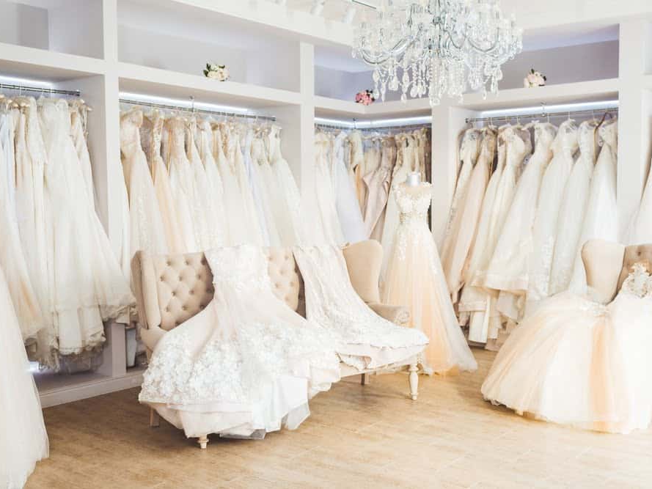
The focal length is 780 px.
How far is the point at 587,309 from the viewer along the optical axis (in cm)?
457

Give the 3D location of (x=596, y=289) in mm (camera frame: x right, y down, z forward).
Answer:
(1767, 292, 5068)

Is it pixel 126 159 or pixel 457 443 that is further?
pixel 126 159

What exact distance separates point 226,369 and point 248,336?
242mm

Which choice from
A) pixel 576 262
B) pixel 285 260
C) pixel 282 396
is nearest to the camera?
pixel 282 396

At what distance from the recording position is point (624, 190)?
18.9 feet

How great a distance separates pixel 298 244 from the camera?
6.28 meters

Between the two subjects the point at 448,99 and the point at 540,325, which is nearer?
the point at 540,325

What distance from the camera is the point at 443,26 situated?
3.82 meters

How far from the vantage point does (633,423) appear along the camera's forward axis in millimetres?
4066

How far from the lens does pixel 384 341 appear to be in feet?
14.4

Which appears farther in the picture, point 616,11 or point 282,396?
point 616,11

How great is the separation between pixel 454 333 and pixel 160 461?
252 centimetres

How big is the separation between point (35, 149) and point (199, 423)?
2.10 metres

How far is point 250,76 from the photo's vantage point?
6.89 m

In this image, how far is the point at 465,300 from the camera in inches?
255

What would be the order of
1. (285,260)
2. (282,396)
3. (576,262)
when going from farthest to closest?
(576,262)
(285,260)
(282,396)

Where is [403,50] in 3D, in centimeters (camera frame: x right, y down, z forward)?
(40, -100, 401)

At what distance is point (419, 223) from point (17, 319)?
2.84 meters

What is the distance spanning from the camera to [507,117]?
680 centimetres

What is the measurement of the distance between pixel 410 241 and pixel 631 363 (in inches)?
74.6

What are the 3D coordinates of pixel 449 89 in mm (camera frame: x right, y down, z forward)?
(646, -811, 4081)

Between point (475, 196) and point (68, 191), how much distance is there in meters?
3.34
